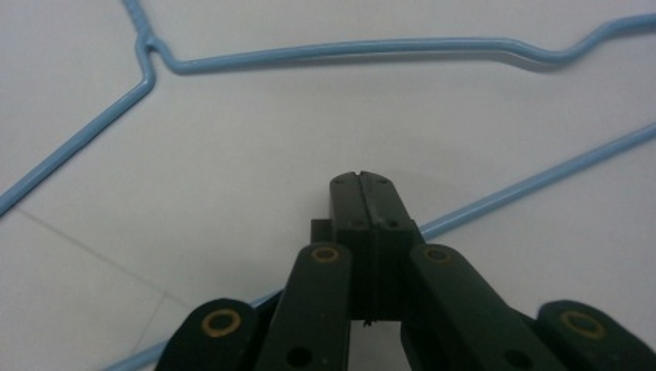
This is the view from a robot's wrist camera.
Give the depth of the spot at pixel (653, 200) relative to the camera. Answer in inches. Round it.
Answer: roughly 4 inches
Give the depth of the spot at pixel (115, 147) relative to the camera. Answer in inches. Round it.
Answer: roughly 5 inches
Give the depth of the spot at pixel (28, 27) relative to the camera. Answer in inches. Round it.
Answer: roughly 6 inches
